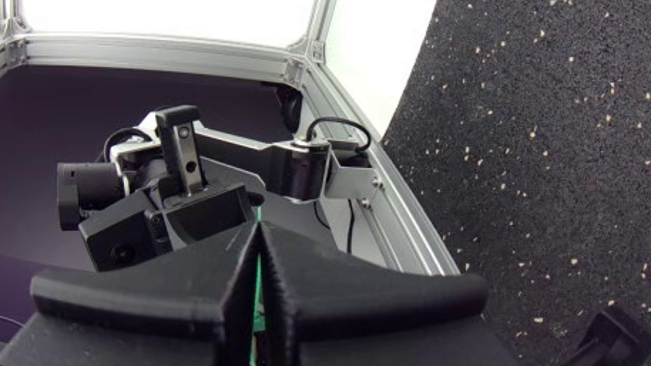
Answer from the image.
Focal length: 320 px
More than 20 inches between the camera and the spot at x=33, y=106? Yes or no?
yes

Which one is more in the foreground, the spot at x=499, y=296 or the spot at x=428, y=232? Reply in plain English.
Of the spot at x=499, y=296 and the spot at x=428, y=232, the camera is closer to the spot at x=499, y=296.

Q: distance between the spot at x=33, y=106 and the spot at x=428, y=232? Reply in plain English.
The distance separating the spot at x=33, y=106 and the spot at x=428, y=232 is roughly 40.3 inches.

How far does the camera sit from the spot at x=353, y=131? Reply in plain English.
The camera is separated from the spot at x=353, y=131 by 20.1 inches.

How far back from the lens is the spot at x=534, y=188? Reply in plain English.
Looking through the camera, the spot at x=534, y=188 is about 9.7 inches away.

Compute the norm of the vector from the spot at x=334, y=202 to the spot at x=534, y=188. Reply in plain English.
distance from the spot at x=334, y=202 to the spot at x=534, y=188 is roughly 17.0 inches

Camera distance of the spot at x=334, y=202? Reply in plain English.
The z-distance from the camera to the spot at x=334, y=202 is 25.3 inches.

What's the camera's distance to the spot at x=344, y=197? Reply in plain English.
The spot at x=344, y=197 appears at a camera distance of 18.2 inches.

